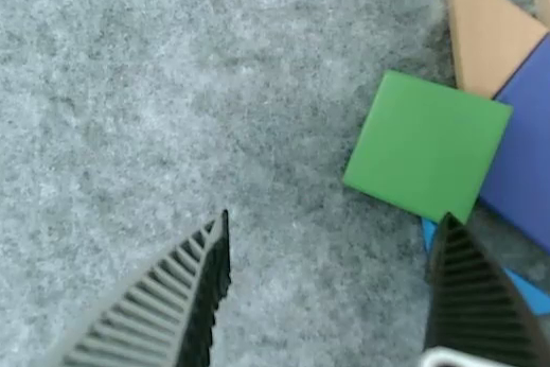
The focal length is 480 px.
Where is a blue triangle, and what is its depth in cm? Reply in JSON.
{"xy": [524, 189], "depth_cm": 13.4}
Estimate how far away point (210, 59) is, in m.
0.146
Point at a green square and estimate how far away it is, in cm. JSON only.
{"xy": [429, 137], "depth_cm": 13.0}
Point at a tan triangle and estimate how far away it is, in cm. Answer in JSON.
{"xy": [495, 35], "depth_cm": 13.5}
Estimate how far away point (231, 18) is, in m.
0.144
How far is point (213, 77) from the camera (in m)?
0.146
